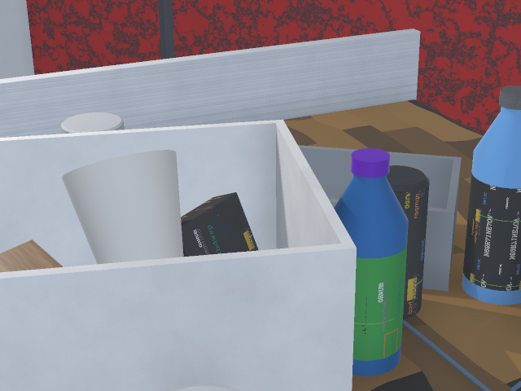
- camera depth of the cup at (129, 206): 667 millimeters.
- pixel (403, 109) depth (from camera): 1392 millimeters.
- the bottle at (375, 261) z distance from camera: 720 millimeters.
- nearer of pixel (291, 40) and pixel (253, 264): Pixel (253, 264).
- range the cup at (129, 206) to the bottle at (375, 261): 197 millimeters.
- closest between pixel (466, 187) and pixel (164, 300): Pixel (164, 300).
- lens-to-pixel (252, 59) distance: 1315 millimeters.
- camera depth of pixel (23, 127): 1217 millimeters.
